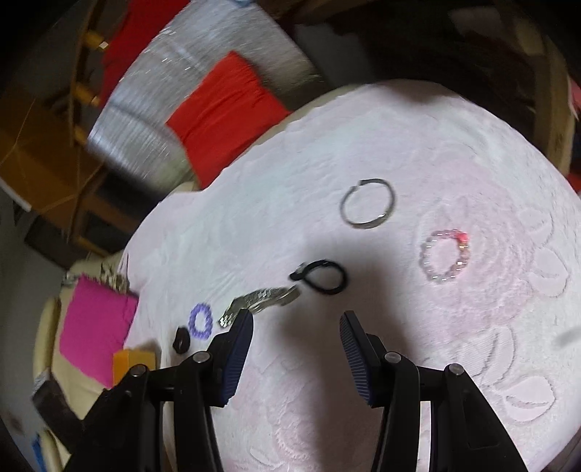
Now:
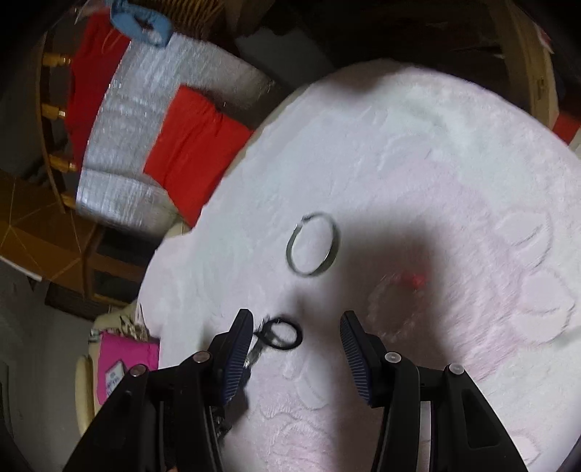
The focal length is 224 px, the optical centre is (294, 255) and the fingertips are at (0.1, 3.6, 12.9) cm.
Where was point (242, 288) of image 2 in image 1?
[276, 237]
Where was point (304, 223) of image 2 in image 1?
[360, 185]
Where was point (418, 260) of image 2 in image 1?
[462, 223]
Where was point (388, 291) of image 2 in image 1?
[438, 242]
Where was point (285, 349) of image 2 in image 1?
[326, 291]
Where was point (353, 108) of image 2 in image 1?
[409, 112]
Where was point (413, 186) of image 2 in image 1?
[459, 176]
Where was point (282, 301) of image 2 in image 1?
[327, 247]
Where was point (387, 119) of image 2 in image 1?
[439, 127]
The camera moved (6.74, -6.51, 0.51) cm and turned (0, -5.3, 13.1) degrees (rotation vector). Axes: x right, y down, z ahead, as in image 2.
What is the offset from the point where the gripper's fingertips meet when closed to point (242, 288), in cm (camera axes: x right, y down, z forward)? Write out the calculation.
In image 1: (276, 237)
Lens distortion: small
With the camera's turn undone = (276, 237) rotated by (0, 5.3, -13.1) degrees = (293, 239)
Parallax in x = 293 - 242 = 51 px
Pixels from centre = 293 - 294 = -1 px
Depth = (focal length × move right - pixels from centre × move ahead) / parallax = (224 × 6.74 - (-1) × 0.51) / 51 = (1509.76 - (-0.51)) / 51 = 1510.27 / 51 = 29.6 cm
Right of the camera = (x - centre x) × depth / focal length = (242 - 294) × 29.6 / 224 = -6.9 cm
Down from the camera = (y - centre y) × depth / focal length = (288 - 255) × 29.6 / 224 = 4.4 cm
From the fingertips = (right, down, depth) - fingertips = (-6.9, 4.4, 29.6) - (0.1, 3.6, 12.9) = (-7.0, 0.8, 16.7) cm
If I closed now, would that point be between the fingertips? no
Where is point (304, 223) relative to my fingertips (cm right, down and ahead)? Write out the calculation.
In image 1: (360, 185)
Lens distortion: small
With the camera's turn undone = (360, 185) rotated by (0, 5.3, -13.1) degrees = (365, 167)
Parallax in x = 365 - 304 = 61 px
Pixels from centre = 365 - 294 = 71 px
Depth = (focal length × move right - pixels from centre × move ahead) / parallax = (224 × 6.74 - 71 × 0.51) / 61 = (1509.76 - 36.21) / 61 = 1473.55 / 61 = 24.2 cm
Right of the camera = (x - centre x) × depth / focal length = (304 - 294) × 24.2 / 224 = 1.1 cm
Down from the camera = (y - centre y) × depth / focal length = (223 - 255) × 24.2 / 224 = -3.5 cm
From the fingertips = (right, down, depth) - fingertips = (1.1, -3.5, 24.2) - (0.1, 3.6, 12.9) = (1.0, -7.1, 11.3) cm
If I closed now, would that point be between the fingertips? no
